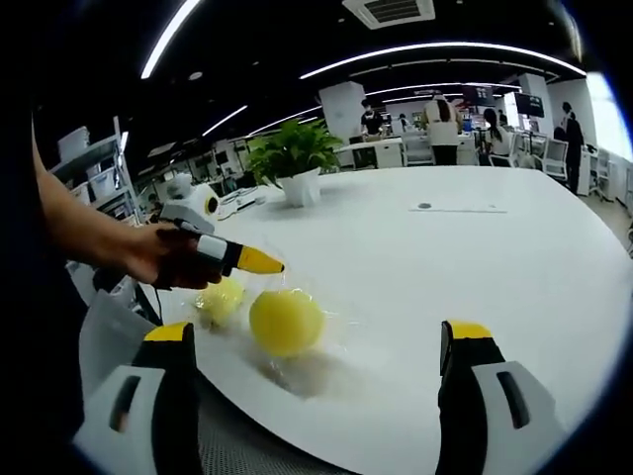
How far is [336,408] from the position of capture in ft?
0.526

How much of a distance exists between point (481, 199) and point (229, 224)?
3.151ft

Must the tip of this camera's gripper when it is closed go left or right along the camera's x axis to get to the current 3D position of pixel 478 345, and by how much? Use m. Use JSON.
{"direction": "right", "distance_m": 0.059}

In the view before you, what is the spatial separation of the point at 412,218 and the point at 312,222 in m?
0.295

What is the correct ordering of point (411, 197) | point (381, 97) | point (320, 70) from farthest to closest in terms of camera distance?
point (381, 97) → point (320, 70) → point (411, 197)

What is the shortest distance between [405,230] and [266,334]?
1.234 ft

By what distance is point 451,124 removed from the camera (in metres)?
1.922

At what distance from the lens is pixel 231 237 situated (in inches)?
27.52

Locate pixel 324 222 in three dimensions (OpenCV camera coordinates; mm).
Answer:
(21, -33, 606)

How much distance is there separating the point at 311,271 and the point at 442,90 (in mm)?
7077

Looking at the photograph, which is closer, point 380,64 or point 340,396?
point 340,396

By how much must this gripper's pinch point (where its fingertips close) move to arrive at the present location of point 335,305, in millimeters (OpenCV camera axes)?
(16, 55, 179)

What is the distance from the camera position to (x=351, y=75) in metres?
4.267

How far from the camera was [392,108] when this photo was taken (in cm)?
552.7

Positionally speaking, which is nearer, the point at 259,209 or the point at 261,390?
the point at 261,390

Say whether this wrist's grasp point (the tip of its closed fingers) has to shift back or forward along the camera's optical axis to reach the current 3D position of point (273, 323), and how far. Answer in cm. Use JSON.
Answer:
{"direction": "forward", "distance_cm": 8.1}

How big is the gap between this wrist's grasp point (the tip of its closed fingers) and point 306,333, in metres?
0.098

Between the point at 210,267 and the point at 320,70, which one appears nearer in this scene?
the point at 210,267

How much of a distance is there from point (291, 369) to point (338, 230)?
0.376 meters

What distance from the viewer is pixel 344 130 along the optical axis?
5.317 m

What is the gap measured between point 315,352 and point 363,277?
0.159m

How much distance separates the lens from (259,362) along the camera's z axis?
0.769 feet

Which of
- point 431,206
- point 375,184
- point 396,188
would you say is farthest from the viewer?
point 375,184

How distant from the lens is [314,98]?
17.113ft

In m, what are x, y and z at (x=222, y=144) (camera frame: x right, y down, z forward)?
(-2.878, -2.662, 5.396)

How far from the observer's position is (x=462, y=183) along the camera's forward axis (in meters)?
0.625

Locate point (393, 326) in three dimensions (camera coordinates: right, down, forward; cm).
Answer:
(9.9, 12.1, 24.1)
